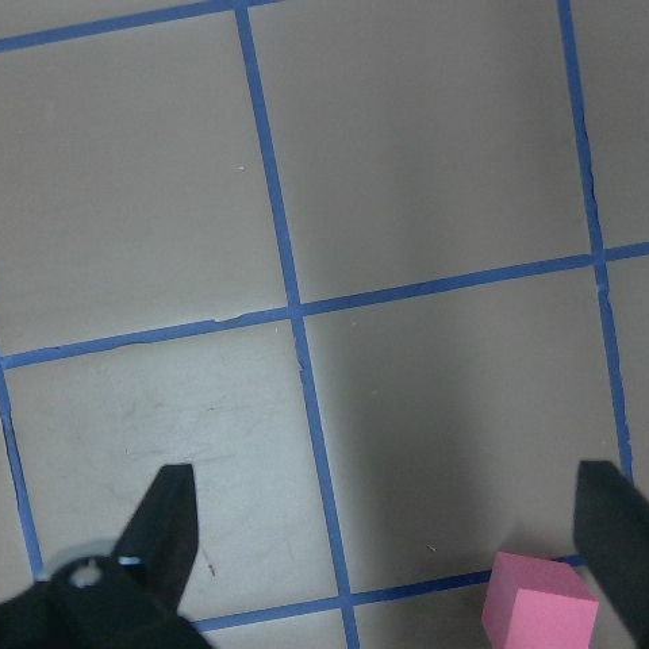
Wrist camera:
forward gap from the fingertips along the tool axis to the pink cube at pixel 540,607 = 0.252 meters
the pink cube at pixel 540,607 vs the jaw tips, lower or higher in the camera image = Lower
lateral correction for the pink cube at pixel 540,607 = Right
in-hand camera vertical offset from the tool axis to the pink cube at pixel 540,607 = Down: 0.220 meters
